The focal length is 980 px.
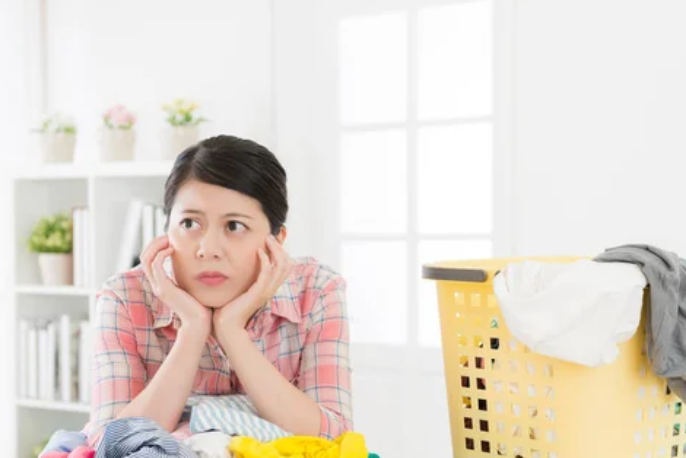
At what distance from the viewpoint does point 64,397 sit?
3572mm

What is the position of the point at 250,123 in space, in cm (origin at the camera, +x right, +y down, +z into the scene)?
(-33, -37, 349)

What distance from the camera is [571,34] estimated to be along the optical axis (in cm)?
295

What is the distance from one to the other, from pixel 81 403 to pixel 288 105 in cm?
130

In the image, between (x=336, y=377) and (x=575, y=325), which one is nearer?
(x=575, y=325)

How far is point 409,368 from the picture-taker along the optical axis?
324cm

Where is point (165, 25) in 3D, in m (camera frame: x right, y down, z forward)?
(-0.67, -0.76, 3.72)

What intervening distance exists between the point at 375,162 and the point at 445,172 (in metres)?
0.25

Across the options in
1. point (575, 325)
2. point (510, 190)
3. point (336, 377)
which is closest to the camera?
point (575, 325)

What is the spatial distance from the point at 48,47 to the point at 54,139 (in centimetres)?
59

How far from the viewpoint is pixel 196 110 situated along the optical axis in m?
3.49

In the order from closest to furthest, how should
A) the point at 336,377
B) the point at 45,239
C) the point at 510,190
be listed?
1. the point at 336,377
2. the point at 510,190
3. the point at 45,239

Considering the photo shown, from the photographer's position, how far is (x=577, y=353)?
1.14 m

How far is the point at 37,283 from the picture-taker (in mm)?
3704

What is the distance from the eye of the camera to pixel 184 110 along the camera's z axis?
3354 millimetres

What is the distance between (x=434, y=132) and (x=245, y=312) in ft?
5.75

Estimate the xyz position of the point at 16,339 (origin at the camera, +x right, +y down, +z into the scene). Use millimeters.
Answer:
(-1207, 408, 3635)

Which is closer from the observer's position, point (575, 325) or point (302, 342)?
point (575, 325)

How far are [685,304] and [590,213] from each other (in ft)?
5.78

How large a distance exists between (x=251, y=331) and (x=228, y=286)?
0.48ft

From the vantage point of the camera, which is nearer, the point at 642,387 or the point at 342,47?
the point at 642,387

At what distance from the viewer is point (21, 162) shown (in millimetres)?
3910

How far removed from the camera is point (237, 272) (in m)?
1.59
